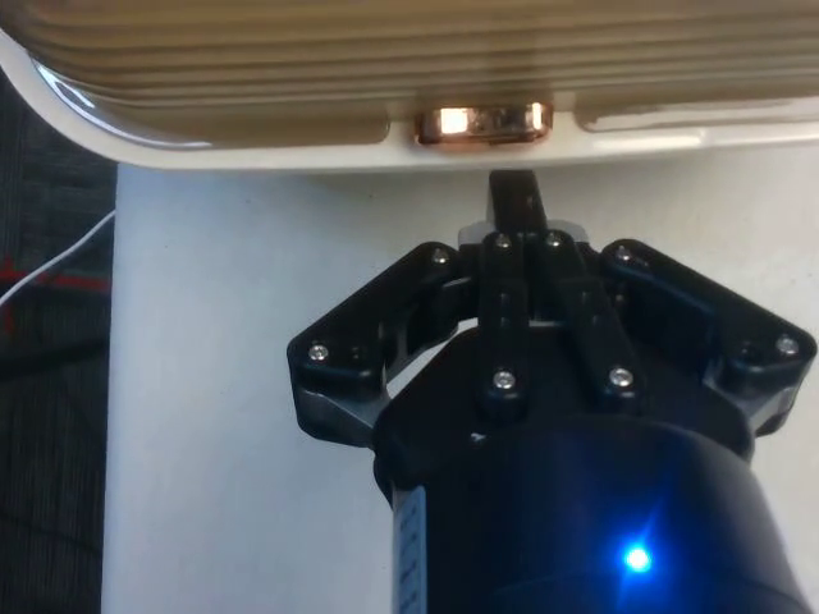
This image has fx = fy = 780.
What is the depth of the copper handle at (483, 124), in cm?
24.7
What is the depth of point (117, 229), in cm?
42.7
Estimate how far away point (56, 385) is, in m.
1.270
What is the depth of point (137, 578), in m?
0.442
